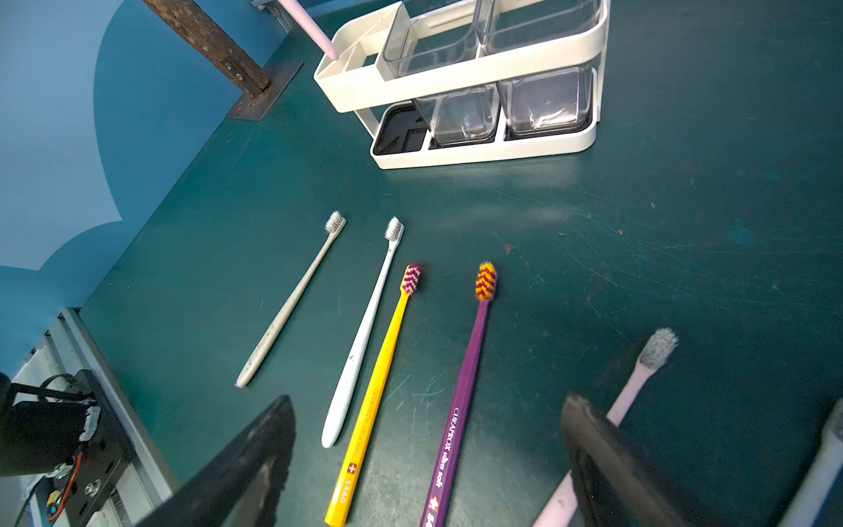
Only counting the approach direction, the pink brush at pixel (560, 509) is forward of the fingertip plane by 2.1cm.
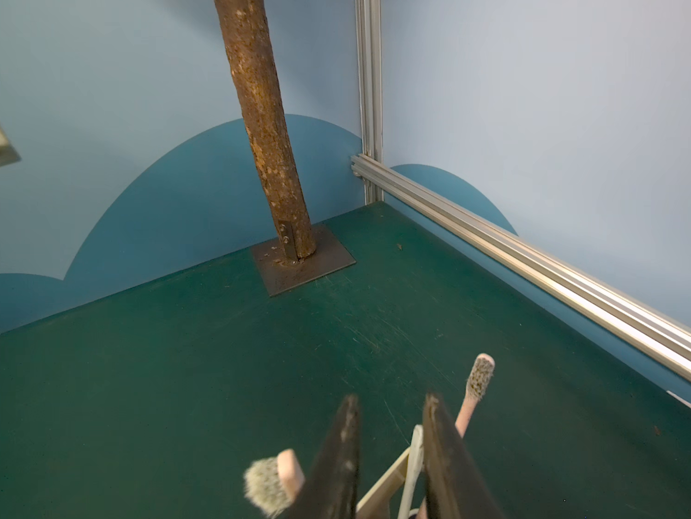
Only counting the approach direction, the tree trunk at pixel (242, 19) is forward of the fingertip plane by 34.4cm.
